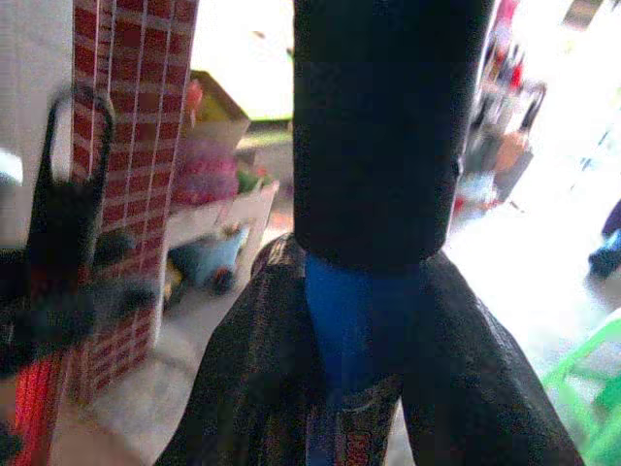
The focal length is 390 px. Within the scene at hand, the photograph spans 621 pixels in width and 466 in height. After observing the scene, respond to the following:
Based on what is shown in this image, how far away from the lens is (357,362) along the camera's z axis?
0.218 feet

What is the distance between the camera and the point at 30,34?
641mm

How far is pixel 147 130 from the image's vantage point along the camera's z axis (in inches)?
26.52

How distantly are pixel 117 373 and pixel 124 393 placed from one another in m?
0.053

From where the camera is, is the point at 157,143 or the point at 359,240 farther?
the point at 157,143

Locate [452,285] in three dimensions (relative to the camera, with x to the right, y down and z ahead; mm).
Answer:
(24, 10, 67)

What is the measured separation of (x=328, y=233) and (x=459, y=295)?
25 millimetres

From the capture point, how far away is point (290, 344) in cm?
6.0

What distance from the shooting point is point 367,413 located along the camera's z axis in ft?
0.243

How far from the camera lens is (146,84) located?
63.4 centimetres

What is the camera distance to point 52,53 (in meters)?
0.618

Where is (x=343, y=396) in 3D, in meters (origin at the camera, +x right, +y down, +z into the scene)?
(0.006, 0.030, 0.071)

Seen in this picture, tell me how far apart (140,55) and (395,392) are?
0.666m

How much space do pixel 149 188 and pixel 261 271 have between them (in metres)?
0.731

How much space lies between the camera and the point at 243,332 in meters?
0.061

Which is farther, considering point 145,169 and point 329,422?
point 145,169

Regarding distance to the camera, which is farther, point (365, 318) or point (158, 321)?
point (158, 321)
